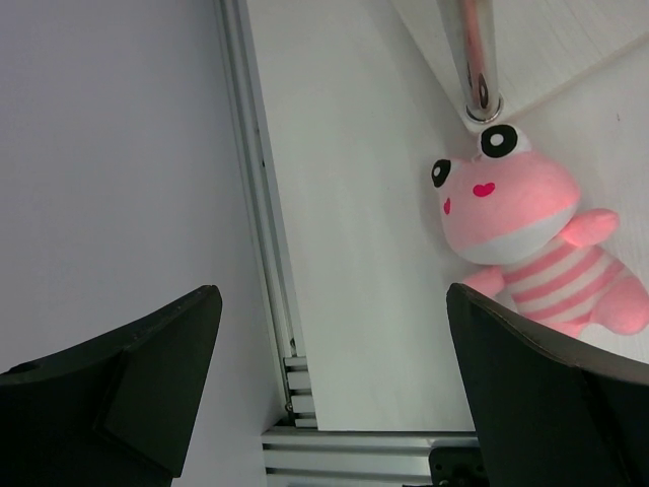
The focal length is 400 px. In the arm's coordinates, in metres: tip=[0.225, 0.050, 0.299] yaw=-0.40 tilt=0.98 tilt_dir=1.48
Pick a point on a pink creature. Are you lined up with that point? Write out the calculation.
Pink creature: pixel (510, 200)
Spot straight below the gripper: (448, 273)
Offset right in the image: about 0.061 m
Offset up in the image: about 0.058 m
Image right, in the arm's axes = (cos(yaw), sin(yaw)) = (cos(-0.40), sin(-0.40)) = (0.921, -0.389)
Image up, in the arm's axes = (-sin(yaw), cos(yaw)) = (0.389, 0.921)
Move = offset right * image right + offset up * image up = 0.061 * (0.921, -0.389) + 0.058 * (0.389, 0.921) = (0.079, 0.030) m
New position = tip + move = (0.225, 0.050) + (0.079, 0.030) = (0.304, 0.080) m
Distance to move = sqrt(0.079^2 + 0.030^2) = 0.085 m
Lined up (within 0.02 m)? 0.085 >= 0.02, so no
